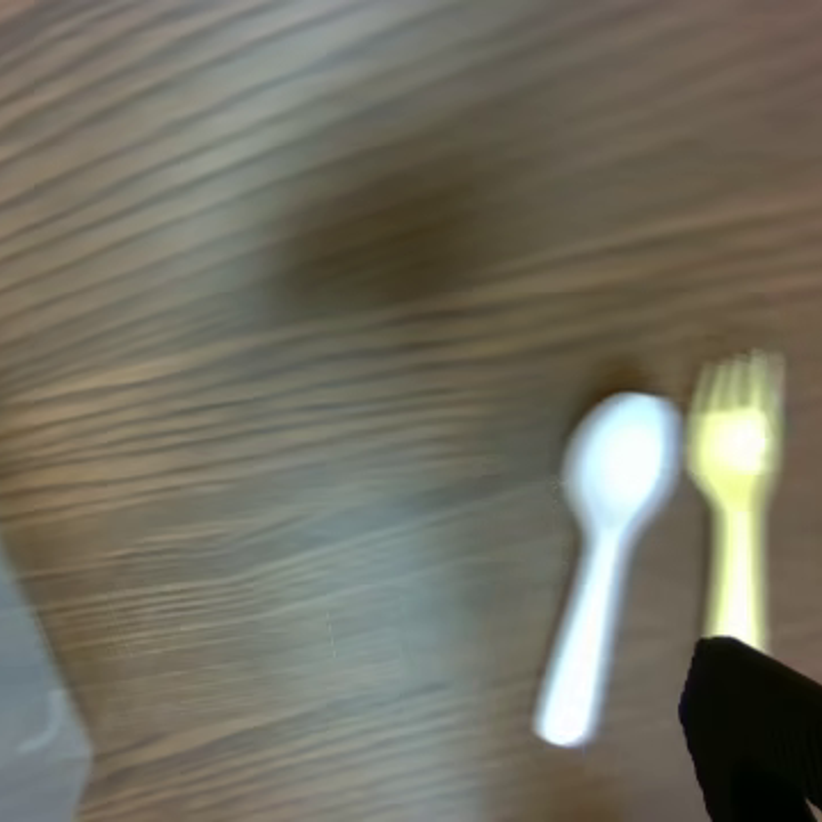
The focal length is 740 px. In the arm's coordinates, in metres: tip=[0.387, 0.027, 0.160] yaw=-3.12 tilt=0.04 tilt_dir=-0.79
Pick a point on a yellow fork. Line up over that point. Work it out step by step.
Yellow fork: pixel (734, 421)
Spot straight below the gripper: (338, 320)
Offset right in the image ≈ 0.133 m
Offset up in the image ≈ -0.030 m
Image right, in the arm's axes = (cos(yaw), sin(yaw)) = (cos(-3.12), sin(-3.12)) = (-1.000, -0.022)
Image up, in the arm's axes = (-sin(yaw), cos(yaw)) = (0.022, -1.000)
Move = offset right · image right + offset up · image up = 0.133 · (-1.000, -0.022) + (-0.030) · (0.022, -1.000) = (-0.134, 0.027) m
Goal = tip + move = (0.387, 0.027) + (-0.134, 0.027) = (0.253, 0.054) m
Length of the move = √((-0.134)² + 0.027²) = 0.137 m
Lined up to begin with (within 0.02 m)? 0.137 ≥ 0.02, so no
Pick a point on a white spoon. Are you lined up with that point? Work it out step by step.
White spoon: pixel (617, 476)
Spot straight below the gripper: (338, 320)
Offset right in the image ≈ 0.097 m
Offset up in the image ≈ -0.050 m
Image right, in the arm's axes = (cos(yaw), sin(yaw)) = (cos(-3.12), sin(-3.12)) = (-1.000, -0.022)
Image up, in the arm's axes = (-sin(yaw), cos(yaw)) = (0.022, -1.000)
Move = offset right · image right + offset up · image up = 0.097 · (-1.000, -0.022) + (-0.050) · (0.022, -1.000) = (-0.098, 0.048) m
Goal = tip + move = (0.387, 0.027) + (-0.098, 0.048) = (0.289, 0.075) m
Length of the move = √((-0.098)² + 0.048²) = 0.109 m
Lined up (within 0.02 m)? 0.109 ≥ 0.02, so no
